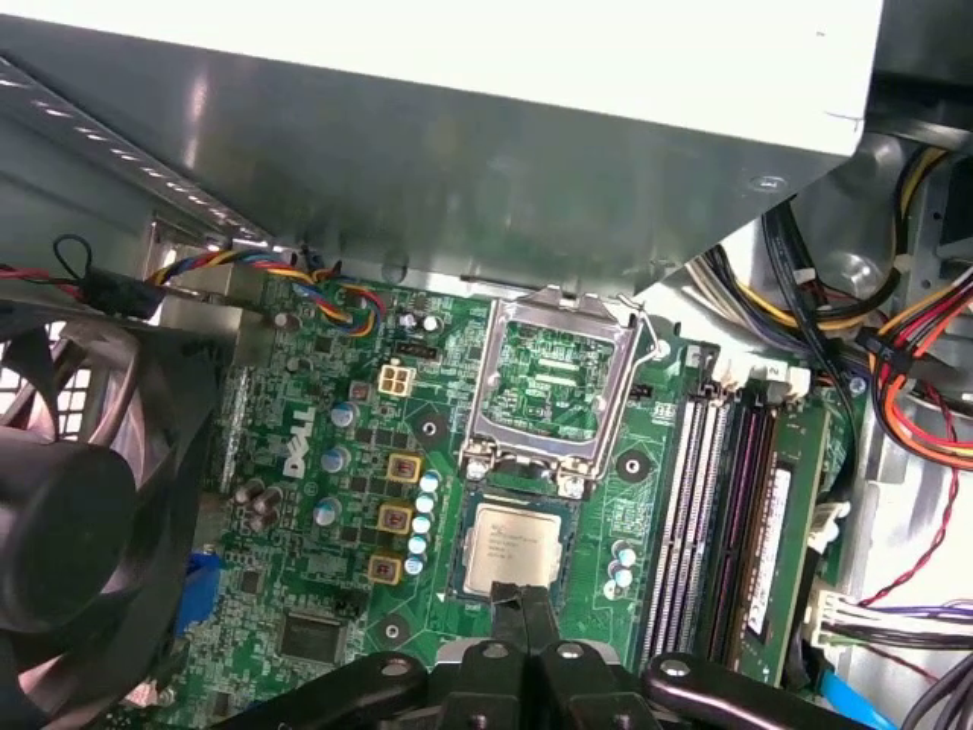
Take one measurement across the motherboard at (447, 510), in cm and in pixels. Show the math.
Actual size ≈ 19.6 cm
Opposite edges: (213, 503), (810, 523)
Size in the image = √((810 − 213)² + (523 − 503)²) = 597 px
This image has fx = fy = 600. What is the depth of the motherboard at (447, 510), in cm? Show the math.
Depth = focal length × actual size ÷ size in the image = 600 × 19.6 ÷ 597 = 19.7 cm
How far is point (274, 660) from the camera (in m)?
0.220
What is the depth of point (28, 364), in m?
0.109
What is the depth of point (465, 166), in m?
0.110
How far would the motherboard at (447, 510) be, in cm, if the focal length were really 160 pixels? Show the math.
Depth = focal length × actual size ÷ size in the image = 160 × 19.6 ÷ 597 = 5.3 cm
